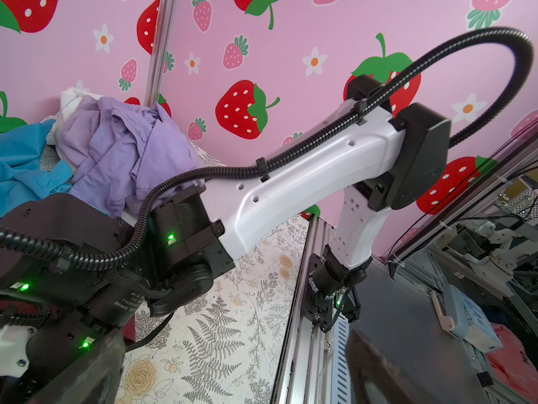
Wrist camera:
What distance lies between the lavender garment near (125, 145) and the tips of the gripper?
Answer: It's 42.3 cm.
